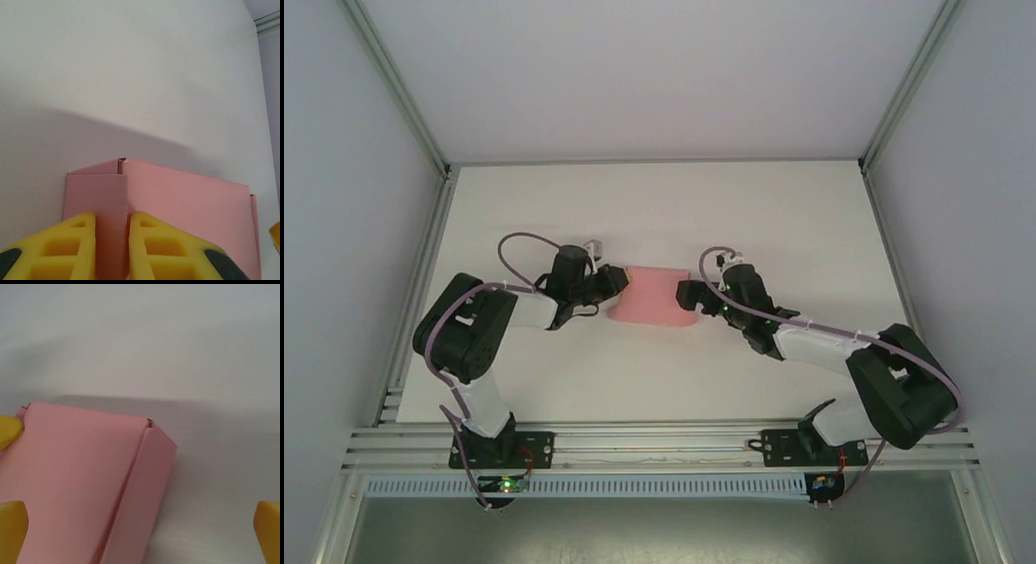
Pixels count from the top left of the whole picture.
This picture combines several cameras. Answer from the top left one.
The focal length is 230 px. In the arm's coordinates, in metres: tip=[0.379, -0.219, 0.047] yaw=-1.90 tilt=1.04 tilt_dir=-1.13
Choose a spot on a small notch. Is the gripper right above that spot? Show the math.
Small notch: pixel (121, 160)
Spot straight below the gripper: (66, 217)
Offset right in the picture ≈ -0.003 m
Offset up in the picture ≈ 0.025 m
Picture right, in the arm's axes = (cos(yaw), sin(yaw)) = (cos(-1.90), sin(-1.90)) = (-0.323, -0.946)
Picture up, in the arm's axes = (-sin(yaw), cos(yaw)) = (0.946, -0.323)
Move = offset right * picture right + offset up * picture up = -0.003 * (-0.323, -0.946) + 0.025 * (0.946, -0.323) = (0.025, -0.005) m
Goal = tip + move = (0.379, -0.219) + (0.025, -0.005) = (0.404, -0.224) m
Length of the move = sqrt(0.025^2 + (-0.005)^2) = 0.025 m
Lined up (within 0.02 m)? 0.025 >= 0.02, so no
